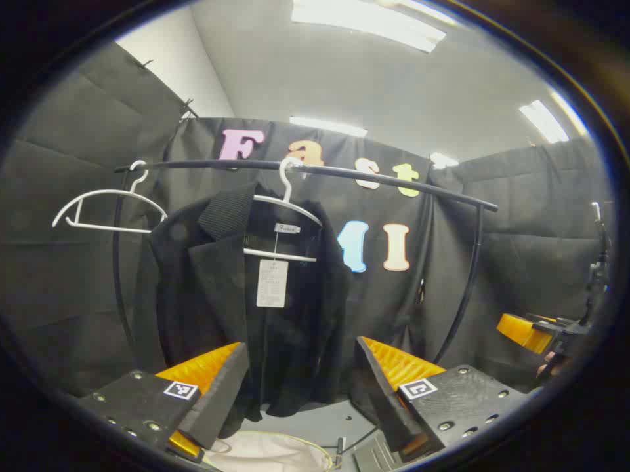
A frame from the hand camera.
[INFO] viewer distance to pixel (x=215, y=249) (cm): 23.9
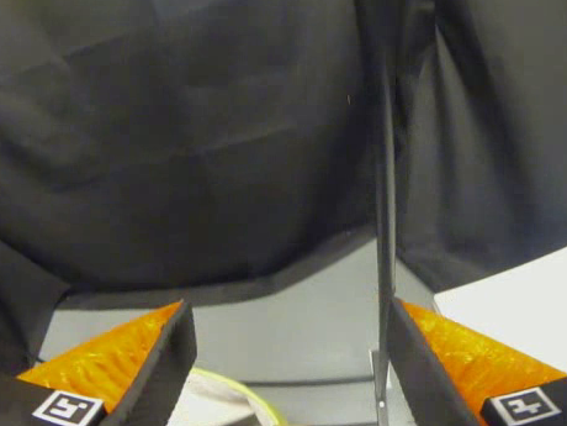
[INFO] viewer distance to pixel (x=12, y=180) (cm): 86.8
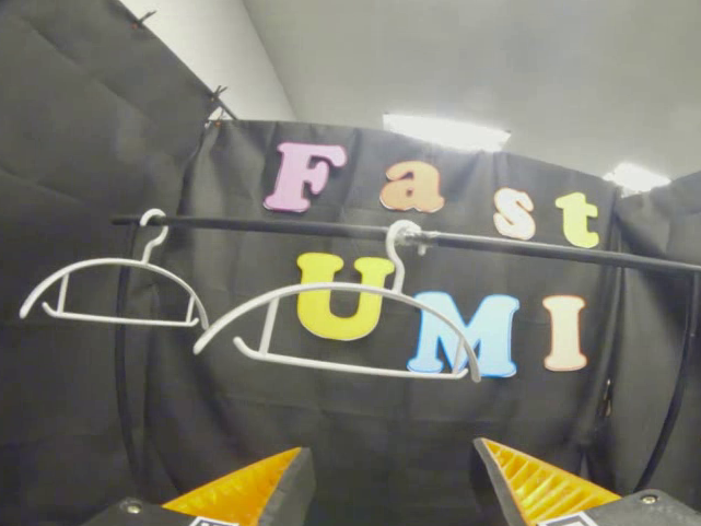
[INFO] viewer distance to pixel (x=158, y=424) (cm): 104.2
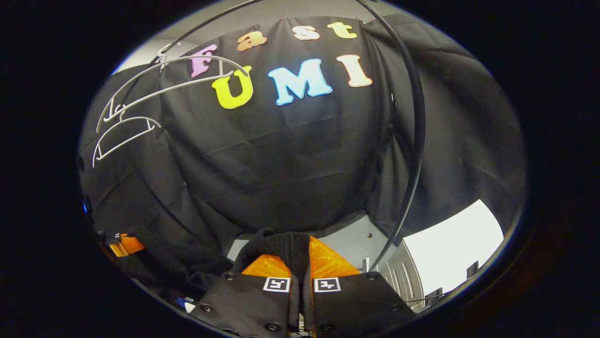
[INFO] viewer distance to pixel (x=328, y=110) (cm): 79.4
